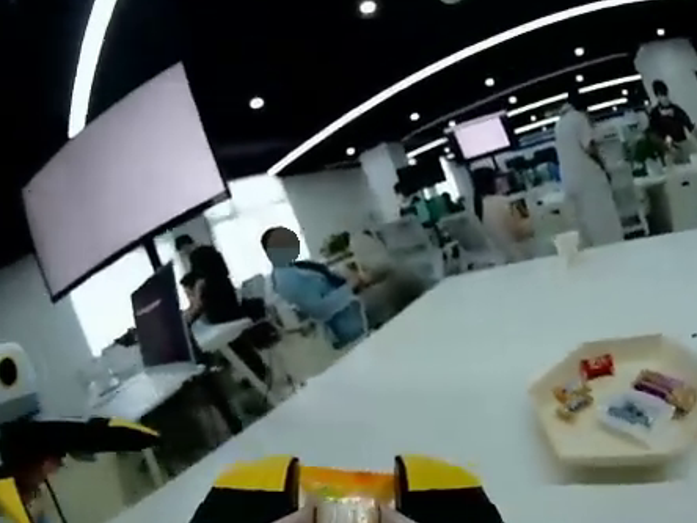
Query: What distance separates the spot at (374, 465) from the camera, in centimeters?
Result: It's roughly 32.4 centimeters from the lens.
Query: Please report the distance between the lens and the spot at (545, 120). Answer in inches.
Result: 200.5 inches from the camera.
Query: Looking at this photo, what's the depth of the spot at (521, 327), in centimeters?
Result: It's about 52.3 centimeters away.
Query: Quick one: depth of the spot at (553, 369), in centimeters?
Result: Roughly 31.5 centimeters.
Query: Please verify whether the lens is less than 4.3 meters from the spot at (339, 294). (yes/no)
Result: Yes
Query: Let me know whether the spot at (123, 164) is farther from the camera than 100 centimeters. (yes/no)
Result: No
